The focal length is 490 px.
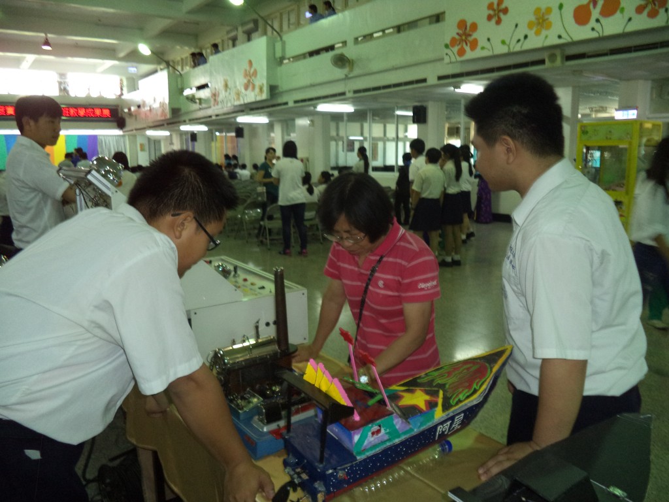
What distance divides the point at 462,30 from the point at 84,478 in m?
6.16

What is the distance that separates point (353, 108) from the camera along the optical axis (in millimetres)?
10414

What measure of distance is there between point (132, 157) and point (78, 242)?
22600 millimetres

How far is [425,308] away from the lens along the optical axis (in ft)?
5.08

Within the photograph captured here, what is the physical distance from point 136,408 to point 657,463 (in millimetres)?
2235

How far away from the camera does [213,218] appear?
1087 mm

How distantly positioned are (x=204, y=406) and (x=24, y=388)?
33 cm

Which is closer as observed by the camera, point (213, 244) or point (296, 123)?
point (213, 244)

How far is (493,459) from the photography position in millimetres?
1010

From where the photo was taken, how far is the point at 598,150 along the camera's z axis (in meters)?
6.15

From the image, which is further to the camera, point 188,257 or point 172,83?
point 172,83

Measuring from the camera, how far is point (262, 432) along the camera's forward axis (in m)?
1.18

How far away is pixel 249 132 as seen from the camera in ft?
48.2

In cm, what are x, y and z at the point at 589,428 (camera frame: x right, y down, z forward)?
(40, 28, 77)

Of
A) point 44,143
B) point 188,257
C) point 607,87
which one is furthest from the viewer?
point 607,87

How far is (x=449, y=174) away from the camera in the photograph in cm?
621

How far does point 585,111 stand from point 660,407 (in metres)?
14.6

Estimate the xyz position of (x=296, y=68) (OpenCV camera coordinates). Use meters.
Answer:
(-0.72, -3.48, 9.33)

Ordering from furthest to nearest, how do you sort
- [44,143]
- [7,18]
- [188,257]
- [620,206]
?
[7,18] > [620,206] > [44,143] > [188,257]

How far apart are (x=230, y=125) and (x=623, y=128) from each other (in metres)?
12.1

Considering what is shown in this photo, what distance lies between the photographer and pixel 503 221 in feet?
32.4

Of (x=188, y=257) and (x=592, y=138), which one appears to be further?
(x=592, y=138)

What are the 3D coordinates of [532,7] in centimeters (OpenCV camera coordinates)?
(217, -266, 533)
